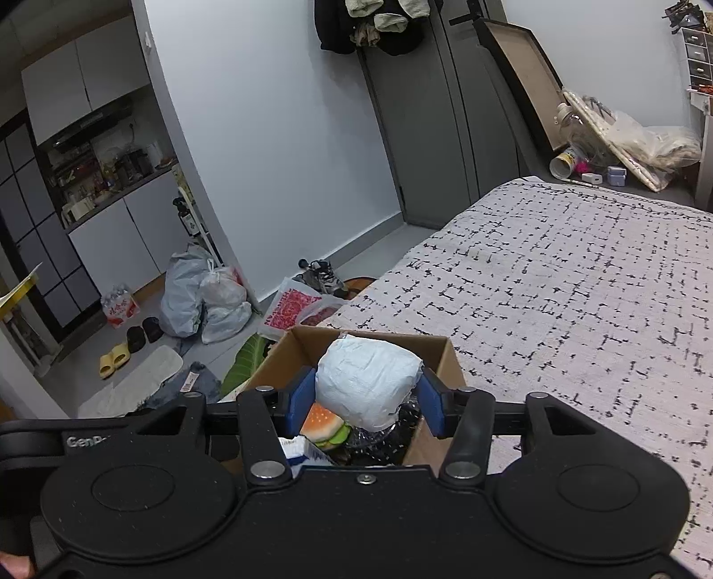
burger plush pixel:
(323, 426)
the spot at pixel (575, 50)/the spot at pixel (254, 399) farther from lens:
spot at pixel (575, 50)
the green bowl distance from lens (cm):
no green bowl in view
estimated 3D distance, the spot at pixel (85, 332) to the spot at pixel (424, 51) (cm):
286
